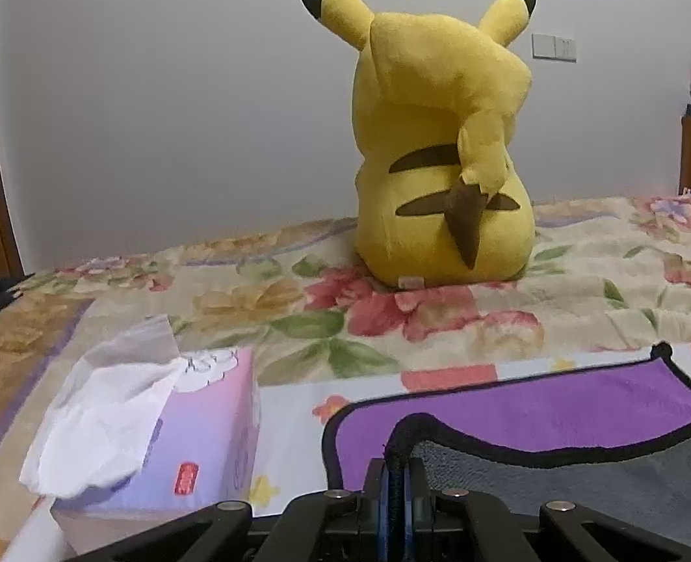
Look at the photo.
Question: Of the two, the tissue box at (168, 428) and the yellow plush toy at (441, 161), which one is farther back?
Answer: The yellow plush toy is further.

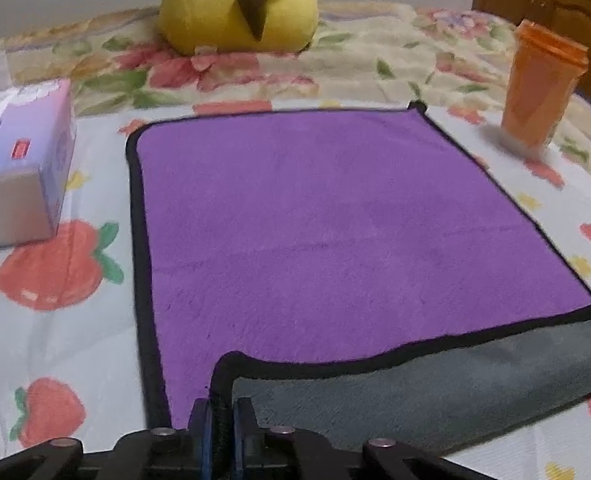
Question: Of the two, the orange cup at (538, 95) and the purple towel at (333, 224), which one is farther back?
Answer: The orange cup is further.

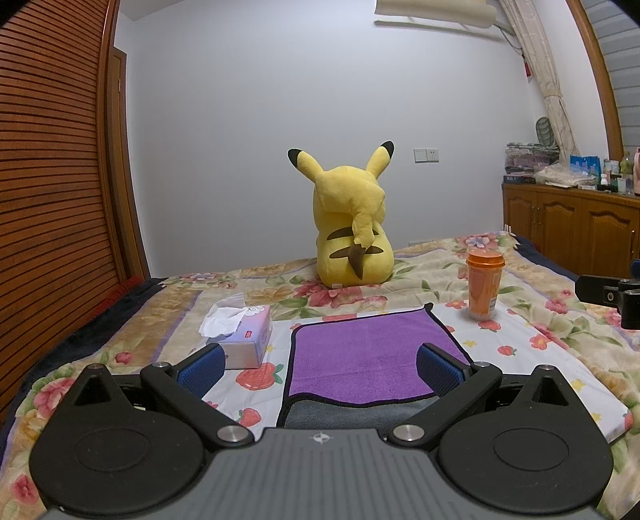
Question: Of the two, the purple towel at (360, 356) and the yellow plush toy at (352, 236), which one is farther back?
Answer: The yellow plush toy is further.

